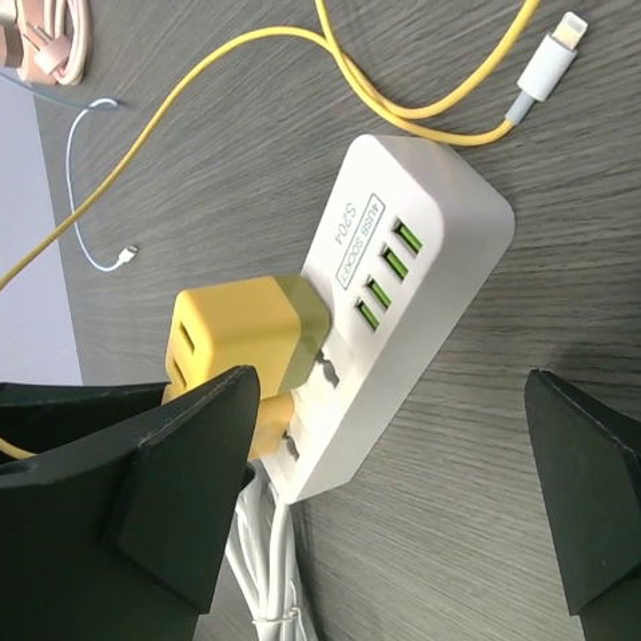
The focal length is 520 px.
Answer left or right: which side of the yellow plug is the hand on in the photo? Answer: right
To get to the yellow plug in this view, which way must the white socket strip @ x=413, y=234 slide, left or right? Answer: left
do the fingertips overshoot the yellow plug when the gripper goes 1 centimeter forward? Answer: no
